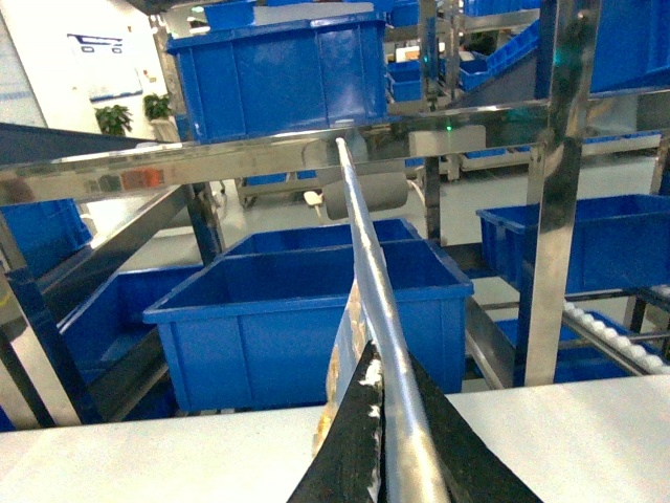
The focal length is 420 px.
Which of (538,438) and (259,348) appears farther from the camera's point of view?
(259,348)

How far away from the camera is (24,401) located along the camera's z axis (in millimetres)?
572

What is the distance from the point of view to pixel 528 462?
17.69 inches

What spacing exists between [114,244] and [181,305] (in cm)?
24.3

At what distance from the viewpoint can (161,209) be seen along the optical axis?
101.5 centimetres

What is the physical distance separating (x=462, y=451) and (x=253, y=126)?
68.8 cm

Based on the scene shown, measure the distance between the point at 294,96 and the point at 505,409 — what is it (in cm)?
54.6

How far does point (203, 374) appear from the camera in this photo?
0.626 meters

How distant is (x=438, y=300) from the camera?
58.5 centimetres

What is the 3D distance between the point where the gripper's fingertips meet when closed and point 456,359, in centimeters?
54.8

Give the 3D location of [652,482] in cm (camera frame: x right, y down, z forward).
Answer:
(30.4, 22.1, 41.3)

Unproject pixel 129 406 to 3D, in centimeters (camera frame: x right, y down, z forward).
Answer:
(-37.6, 25.5, 72.7)

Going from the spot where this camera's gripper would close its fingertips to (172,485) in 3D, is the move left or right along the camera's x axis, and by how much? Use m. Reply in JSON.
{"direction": "left", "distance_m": 0.208}

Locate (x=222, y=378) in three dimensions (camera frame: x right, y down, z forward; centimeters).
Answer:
(-18.3, 17.8, 62.7)

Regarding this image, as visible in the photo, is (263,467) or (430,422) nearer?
(430,422)

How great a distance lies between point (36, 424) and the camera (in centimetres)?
58.9

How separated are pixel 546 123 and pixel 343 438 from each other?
0.420 m

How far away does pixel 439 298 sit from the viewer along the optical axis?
576 mm

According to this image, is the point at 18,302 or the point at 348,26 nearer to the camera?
the point at 18,302

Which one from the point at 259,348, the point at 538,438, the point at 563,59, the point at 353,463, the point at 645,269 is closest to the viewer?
the point at 353,463

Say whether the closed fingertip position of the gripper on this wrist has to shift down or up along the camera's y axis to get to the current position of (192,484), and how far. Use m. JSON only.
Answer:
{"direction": "down", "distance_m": 0.236}

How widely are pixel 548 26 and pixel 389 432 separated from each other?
0.432 meters

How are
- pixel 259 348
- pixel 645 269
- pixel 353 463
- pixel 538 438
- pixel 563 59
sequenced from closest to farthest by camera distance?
1. pixel 353 463
2. pixel 563 59
3. pixel 538 438
4. pixel 259 348
5. pixel 645 269

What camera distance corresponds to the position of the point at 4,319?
515 mm

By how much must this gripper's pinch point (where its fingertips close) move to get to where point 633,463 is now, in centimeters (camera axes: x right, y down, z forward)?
(29.2, 19.0, 33.3)

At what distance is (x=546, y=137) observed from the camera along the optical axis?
1.334ft

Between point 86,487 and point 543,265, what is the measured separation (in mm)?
588
